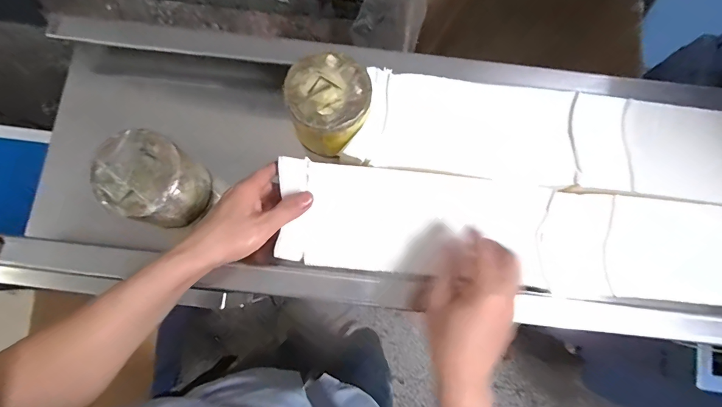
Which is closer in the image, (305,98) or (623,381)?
(305,98)

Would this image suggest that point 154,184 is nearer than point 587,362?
Yes

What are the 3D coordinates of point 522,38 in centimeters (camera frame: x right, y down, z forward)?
(33.7, -34.4, 81.7)

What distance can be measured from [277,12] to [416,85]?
1.187 metres

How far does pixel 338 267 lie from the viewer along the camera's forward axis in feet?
1.429

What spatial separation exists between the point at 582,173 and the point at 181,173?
445 mm

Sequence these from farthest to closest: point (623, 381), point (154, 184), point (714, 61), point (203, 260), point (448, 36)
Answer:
point (623, 381)
point (448, 36)
point (714, 61)
point (154, 184)
point (203, 260)

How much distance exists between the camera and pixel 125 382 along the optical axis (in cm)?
64.9

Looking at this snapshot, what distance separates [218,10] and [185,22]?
164 mm

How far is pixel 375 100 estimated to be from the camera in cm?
45.7

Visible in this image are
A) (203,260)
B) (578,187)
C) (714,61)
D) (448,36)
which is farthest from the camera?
(448,36)

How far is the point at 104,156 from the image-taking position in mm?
407

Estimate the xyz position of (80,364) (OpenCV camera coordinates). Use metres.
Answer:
(-0.242, 0.139, 0.338)

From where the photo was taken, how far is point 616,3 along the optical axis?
2.314 feet

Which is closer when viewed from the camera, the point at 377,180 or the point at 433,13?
the point at 377,180

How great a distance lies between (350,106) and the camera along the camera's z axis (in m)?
0.421

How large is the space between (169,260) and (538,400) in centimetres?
127.1

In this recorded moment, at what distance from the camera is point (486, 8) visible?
804 millimetres

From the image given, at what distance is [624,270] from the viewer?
1.424 feet

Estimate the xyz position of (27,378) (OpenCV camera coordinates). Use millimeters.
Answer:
(-272, 143, 319)

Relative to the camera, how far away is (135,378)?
656 mm

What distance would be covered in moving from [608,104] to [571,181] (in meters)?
0.106

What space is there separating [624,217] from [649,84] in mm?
173
